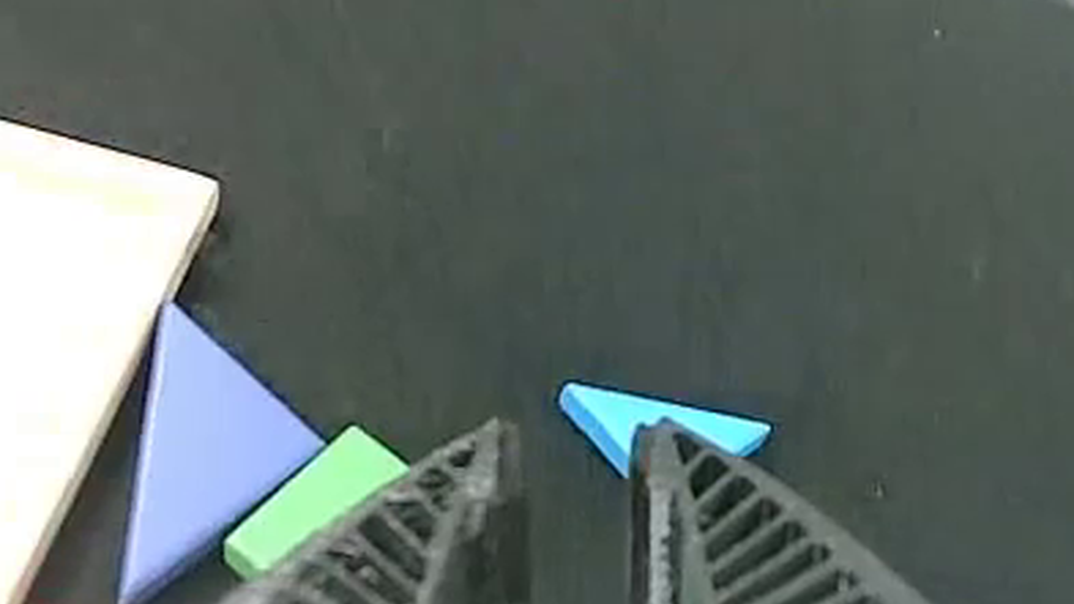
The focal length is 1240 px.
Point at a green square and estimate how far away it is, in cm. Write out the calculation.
Location: (351, 465)
Endpoints: (224, 559), (382, 446)
Apparent span = √((382 - 224)² + (559 - 446)²) = 194 px
Real span ≈ 3.5 cm
Depth = focal length × real span / apparent span = 1240 × 3.5 / 194 = 22.4 cm
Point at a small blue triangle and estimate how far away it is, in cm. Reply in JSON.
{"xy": [225, 444], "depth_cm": 23.4}
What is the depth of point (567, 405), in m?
0.27
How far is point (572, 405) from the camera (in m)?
0.26
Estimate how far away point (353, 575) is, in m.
0.10
